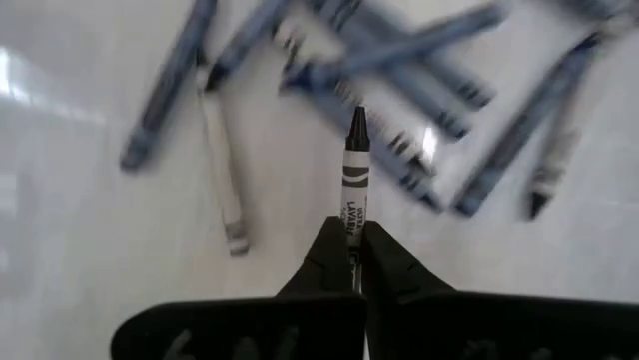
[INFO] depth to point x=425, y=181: 0.137m
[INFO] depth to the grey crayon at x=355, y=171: 0.094m
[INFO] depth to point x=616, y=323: 0.037m
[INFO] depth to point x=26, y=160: 0.138m
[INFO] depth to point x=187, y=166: 0.138m
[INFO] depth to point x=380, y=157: 0.138m
